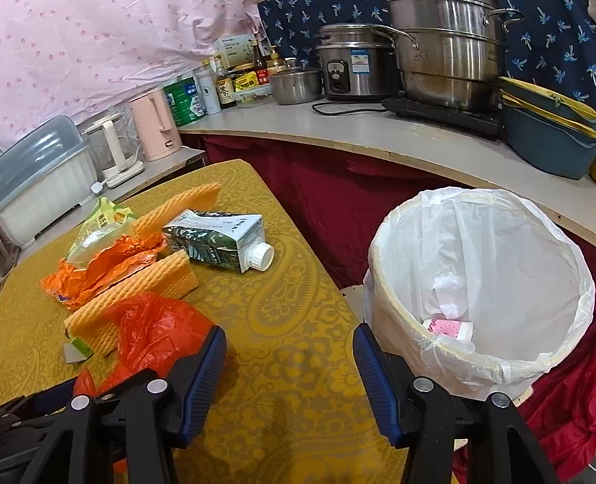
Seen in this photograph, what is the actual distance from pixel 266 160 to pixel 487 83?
24.27 inches

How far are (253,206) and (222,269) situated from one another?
13.0cm

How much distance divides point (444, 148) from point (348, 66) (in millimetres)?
445

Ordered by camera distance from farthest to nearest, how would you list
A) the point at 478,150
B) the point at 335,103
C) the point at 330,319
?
the point at 335,103 → the point at 478,150 → the point at 330,319

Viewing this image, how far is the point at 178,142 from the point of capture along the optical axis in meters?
0.888

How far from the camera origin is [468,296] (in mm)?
369

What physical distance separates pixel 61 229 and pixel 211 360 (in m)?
0.823

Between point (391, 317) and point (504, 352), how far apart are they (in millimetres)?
262

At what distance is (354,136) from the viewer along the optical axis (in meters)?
0.490

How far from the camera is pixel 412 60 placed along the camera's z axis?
0.465 m

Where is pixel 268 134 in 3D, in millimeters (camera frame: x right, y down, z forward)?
(-66, -250, 605)

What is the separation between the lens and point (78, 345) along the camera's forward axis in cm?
20.5

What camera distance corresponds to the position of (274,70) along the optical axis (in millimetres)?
1028

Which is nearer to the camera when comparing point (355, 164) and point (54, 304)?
point (54, 304)

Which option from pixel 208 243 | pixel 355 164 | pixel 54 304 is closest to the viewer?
pixel 208 243

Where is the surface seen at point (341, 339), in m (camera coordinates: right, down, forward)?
(0.035, 0.075, 0.206)

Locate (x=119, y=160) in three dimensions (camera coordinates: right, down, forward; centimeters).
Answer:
(-55.2, -26.5, 71.3)

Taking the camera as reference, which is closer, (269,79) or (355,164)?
(355,164)

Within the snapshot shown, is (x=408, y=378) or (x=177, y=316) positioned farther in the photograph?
(x=177, y=316)

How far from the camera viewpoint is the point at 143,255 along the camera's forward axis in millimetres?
226

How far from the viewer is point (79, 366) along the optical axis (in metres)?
0.206

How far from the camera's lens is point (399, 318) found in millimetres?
196

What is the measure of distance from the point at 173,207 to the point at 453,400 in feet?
1.074
